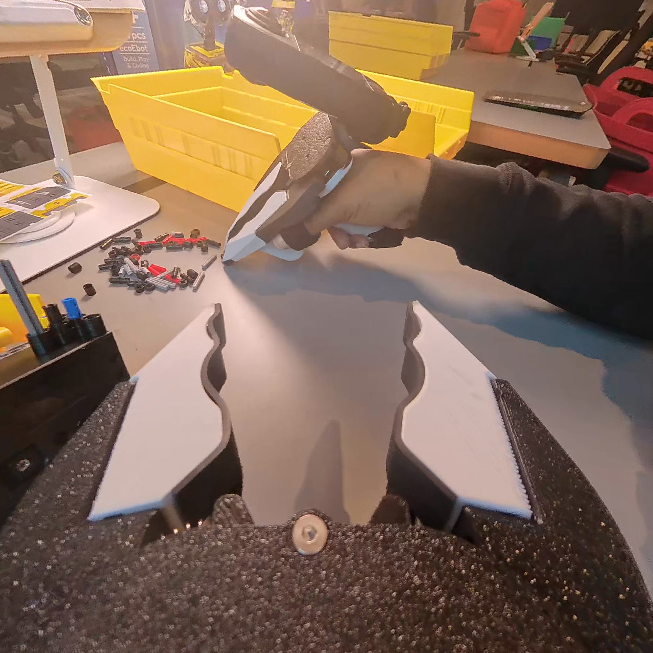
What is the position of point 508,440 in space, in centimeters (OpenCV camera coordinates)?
(4.2, 2.7, 7.4)

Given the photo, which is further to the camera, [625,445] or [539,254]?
[539,254]

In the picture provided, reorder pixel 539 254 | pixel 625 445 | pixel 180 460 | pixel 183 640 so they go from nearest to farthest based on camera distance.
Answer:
pixel 183 640 → pixel 180 460 → pixel 625 445 → pixel 539 254

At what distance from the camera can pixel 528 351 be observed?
10.82 inches

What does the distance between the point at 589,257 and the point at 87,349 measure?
34.7 centimetres

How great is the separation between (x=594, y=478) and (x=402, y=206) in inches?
9.03

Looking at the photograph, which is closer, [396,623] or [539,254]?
[396,623]

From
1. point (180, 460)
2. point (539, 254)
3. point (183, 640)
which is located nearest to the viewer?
point (183, 640)

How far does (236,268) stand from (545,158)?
0.576 meters

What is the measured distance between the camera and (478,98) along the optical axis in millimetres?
734

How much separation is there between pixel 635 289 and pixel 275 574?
1.152 feet

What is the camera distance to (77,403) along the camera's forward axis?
0.120 meters

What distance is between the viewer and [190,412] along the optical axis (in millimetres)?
78

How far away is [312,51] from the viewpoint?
0.198 m

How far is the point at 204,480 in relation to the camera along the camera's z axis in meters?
0.064

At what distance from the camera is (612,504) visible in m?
0.190

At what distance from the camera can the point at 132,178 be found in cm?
43.2

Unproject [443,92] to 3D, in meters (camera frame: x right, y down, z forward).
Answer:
(0.197, -0.399, 0.555)

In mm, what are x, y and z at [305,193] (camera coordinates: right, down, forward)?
(-17, -99, 236)

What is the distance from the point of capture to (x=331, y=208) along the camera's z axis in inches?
10.02

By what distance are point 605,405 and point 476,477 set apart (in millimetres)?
252

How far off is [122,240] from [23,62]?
2.221 m
